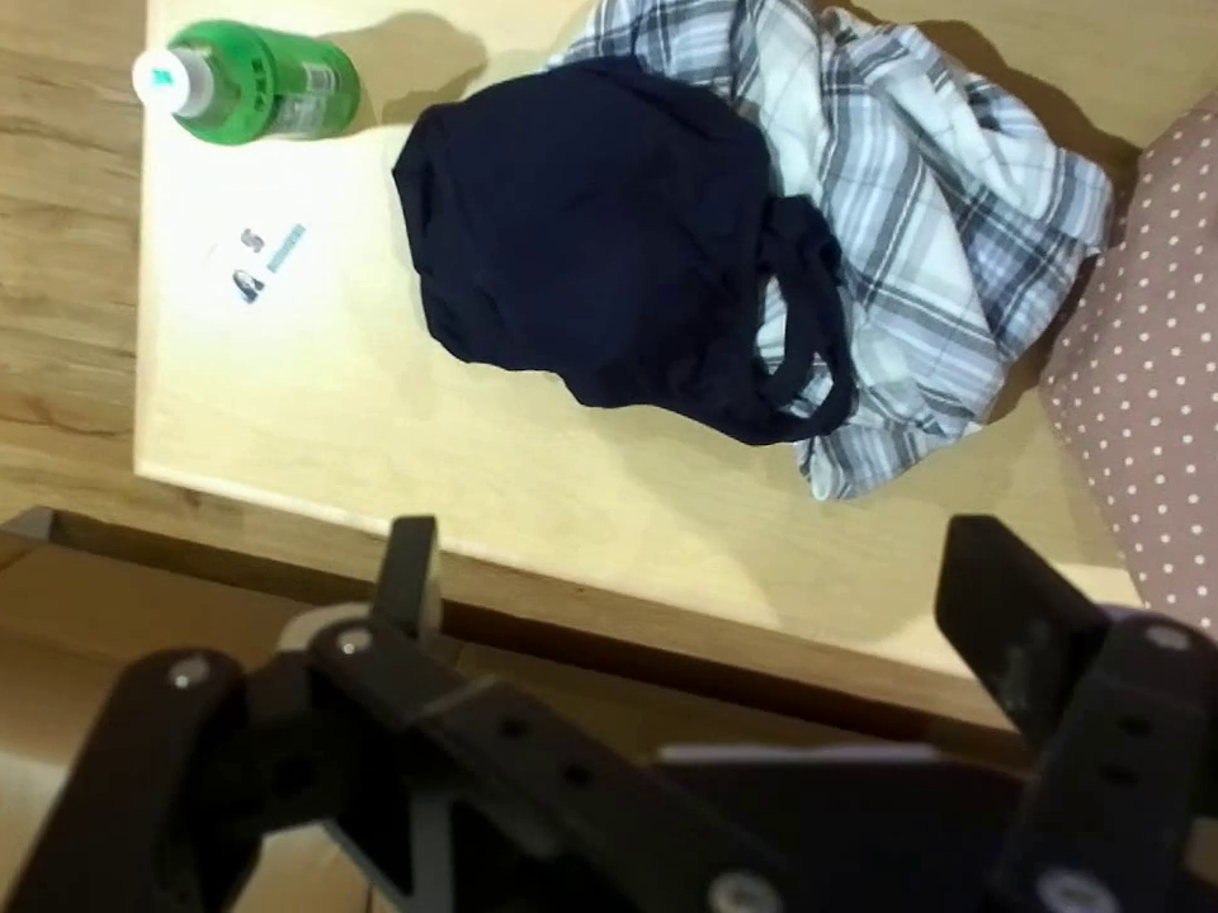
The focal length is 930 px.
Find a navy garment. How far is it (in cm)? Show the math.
Position in the image: (591, 242)
Edge pixels: (418, 281), (833, 234)
Apparent size = √((833 - 418)² + (281 - 234)²) = 418 px
Physical size ≈ 27.6 cm
Distance = focal length × physical size / apparent size = 930 × 27.6 / 418 = 61.4 cm
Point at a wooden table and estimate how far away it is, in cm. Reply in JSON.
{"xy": [275, 407], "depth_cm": 74.9}
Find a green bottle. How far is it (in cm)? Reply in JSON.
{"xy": [268, 84], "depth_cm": 51.3}
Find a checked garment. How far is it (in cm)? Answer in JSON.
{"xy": [903, 242], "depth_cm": 52.9}
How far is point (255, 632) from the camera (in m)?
1.104
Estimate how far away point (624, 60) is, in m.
0.590
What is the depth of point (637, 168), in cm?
58.4
